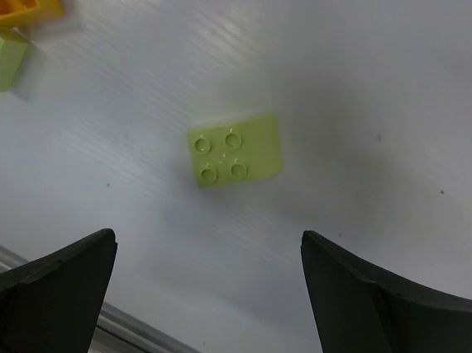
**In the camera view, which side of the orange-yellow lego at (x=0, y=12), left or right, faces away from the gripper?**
left

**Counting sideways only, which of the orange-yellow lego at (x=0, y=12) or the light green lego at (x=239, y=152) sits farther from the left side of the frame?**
the light green lego

